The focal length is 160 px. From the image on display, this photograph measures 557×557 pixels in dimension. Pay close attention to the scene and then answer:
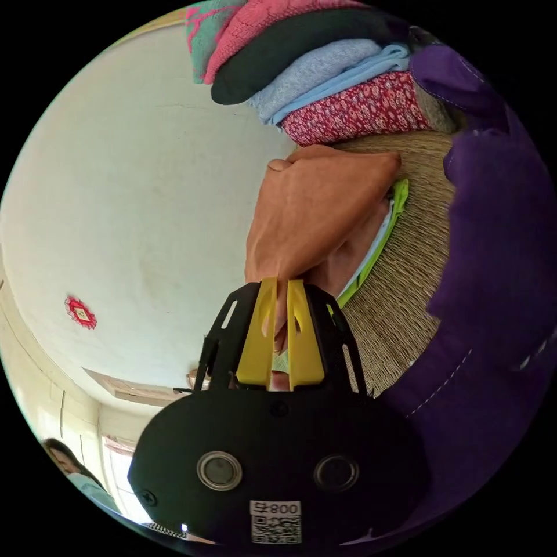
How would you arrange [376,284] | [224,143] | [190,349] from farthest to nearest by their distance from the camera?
[190,349] > [224,143] > [376,284]

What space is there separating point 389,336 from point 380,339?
17 millimetres

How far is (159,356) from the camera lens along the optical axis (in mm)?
962

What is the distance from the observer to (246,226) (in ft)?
2.069

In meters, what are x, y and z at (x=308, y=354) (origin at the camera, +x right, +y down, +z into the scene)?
(0.012, 0.032, 0.069)

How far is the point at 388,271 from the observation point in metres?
0.214

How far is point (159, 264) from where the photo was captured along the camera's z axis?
60.5 cm

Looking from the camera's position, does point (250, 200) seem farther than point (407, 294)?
Yes

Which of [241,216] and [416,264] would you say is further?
[241,216]

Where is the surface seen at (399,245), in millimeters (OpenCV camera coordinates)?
(171, -55, 195)

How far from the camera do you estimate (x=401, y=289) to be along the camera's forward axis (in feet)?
0.625

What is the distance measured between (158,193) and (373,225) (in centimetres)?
67.6

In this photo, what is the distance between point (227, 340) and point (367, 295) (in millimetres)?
243

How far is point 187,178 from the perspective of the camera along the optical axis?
0.451 meters

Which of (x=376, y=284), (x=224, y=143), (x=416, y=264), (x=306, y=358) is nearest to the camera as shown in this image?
(x=306, y=358)

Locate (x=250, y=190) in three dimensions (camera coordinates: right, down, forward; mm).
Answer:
(-117, -349, 547)

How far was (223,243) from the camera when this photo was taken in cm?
64.8

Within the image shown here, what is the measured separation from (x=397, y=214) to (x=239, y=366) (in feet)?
0.849

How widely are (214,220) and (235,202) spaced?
0.108 meters

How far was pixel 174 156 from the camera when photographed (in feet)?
1.271

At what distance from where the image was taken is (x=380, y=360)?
8.03 inches

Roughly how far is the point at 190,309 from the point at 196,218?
0.493 metres
